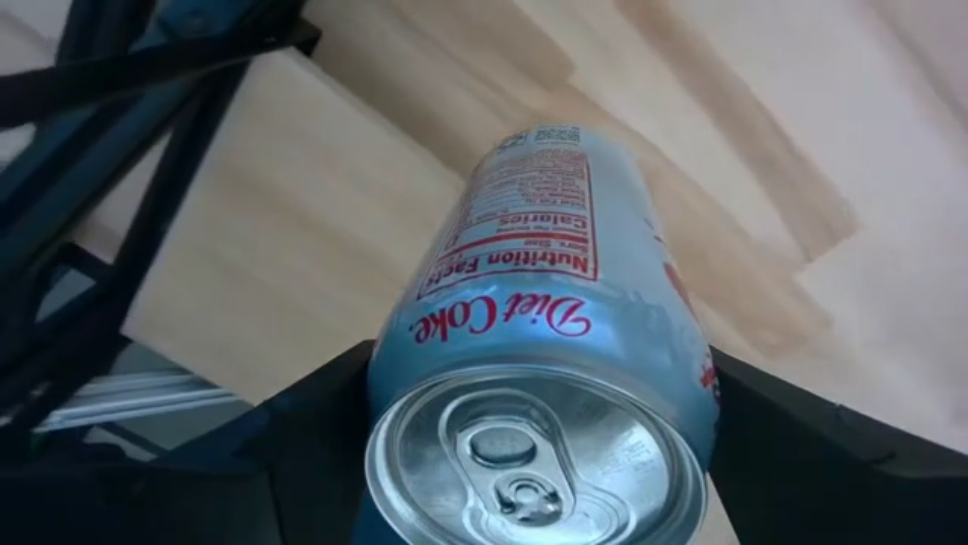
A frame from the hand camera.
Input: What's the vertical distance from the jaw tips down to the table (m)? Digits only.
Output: 0.162
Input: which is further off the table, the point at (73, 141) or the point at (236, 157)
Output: point at (73, 141)
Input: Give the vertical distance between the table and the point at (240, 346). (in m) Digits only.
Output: 0.046
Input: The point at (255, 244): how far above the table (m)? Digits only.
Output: 0.046
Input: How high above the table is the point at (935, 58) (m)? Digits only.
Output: 0.000
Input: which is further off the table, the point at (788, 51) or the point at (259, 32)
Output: point at (259, 32)
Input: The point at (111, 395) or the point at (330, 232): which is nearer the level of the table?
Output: point at (330, 232)
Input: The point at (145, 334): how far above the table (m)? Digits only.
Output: 0.047
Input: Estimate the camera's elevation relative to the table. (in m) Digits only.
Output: 0.244
